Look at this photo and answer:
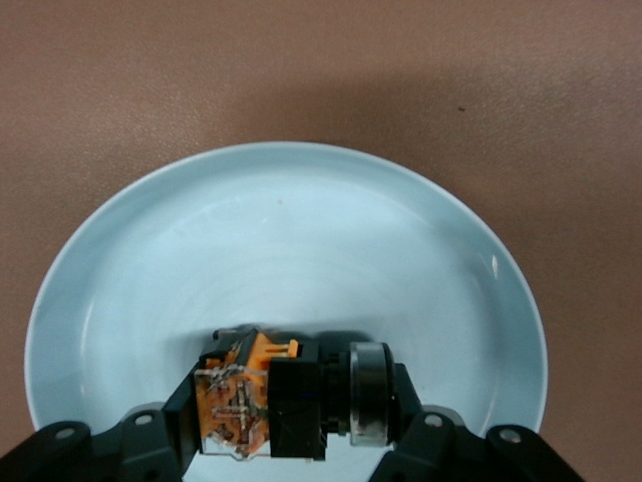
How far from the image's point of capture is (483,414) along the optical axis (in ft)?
0.51

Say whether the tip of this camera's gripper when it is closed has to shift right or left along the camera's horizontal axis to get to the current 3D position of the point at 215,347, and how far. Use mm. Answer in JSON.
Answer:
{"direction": "left", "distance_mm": 27}

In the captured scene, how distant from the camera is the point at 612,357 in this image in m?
0.16

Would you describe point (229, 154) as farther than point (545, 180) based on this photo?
No

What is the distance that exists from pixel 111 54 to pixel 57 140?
0.04 m

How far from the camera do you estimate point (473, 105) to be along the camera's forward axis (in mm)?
133

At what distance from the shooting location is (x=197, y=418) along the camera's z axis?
131mm

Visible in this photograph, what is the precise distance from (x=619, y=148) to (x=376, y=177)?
89mm

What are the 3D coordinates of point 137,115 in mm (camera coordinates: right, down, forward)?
(-64, -44, 133)

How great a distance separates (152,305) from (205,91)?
8.0 centimetres

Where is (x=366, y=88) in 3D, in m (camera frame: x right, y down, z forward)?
(0.014, -0.053, 0.131)

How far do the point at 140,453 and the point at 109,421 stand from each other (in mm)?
78

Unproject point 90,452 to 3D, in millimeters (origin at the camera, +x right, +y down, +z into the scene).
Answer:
(-63, 56, 103)

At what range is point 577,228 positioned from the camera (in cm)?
14.5

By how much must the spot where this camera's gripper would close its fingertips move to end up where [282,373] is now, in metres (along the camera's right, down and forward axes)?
(-0.003, -0.021, -0.040)

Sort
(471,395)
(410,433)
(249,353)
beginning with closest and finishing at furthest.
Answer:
(410,433), (249,353), (471,395)

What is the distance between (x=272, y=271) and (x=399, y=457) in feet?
0.25

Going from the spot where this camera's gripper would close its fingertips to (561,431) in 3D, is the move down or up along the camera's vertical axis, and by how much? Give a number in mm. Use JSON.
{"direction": "down", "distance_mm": 19}

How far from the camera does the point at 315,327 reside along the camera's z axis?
0.489ft

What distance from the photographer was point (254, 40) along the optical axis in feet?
0.42

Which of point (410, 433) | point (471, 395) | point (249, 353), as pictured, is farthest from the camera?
point (471, 395)

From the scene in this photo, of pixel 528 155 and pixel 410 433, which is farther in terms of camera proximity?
pixel 528 155

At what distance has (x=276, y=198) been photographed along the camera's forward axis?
13.4 cm

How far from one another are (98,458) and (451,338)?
0.12 metres

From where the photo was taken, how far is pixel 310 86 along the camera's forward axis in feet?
0.43

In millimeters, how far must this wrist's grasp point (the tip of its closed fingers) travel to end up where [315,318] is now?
39
